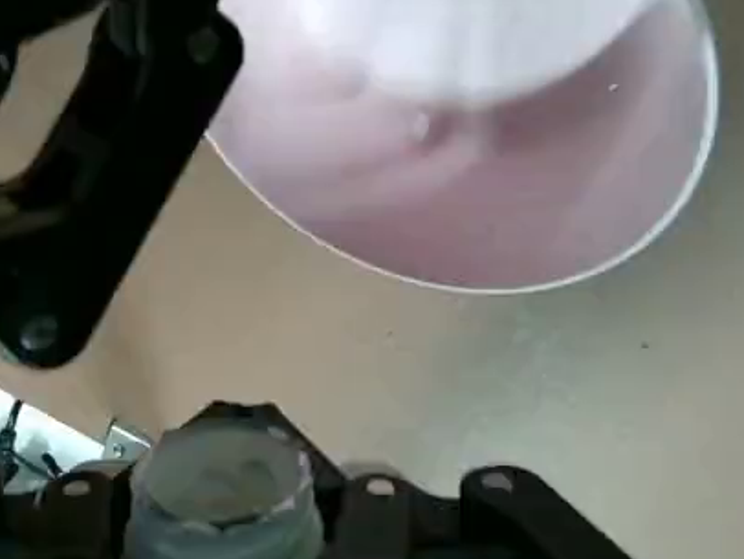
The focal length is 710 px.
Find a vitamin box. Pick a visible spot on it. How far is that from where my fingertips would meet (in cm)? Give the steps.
Where the fingertips would meet: pixel (247, 427), depth ≈ 15.6 cm
Vitamin box: pixel (220, 490), depth ≈ 10.0 cm
Forward = object depth - fingertip depth = 10.0 - 15.6 = -5.6 cm
Right of the fingertips ≈ -0.1 cm
Down from the fingertips ≈ -0.9 cm
Total distance = sqrt(forward^2 + right^2 + down^2) = sqrt((-5.6)^2 + (-0.1)^2 + (-0.9)^2) = 5.7 cm
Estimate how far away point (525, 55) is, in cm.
19.2
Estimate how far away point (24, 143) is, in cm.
46.1
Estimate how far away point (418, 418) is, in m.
0.458
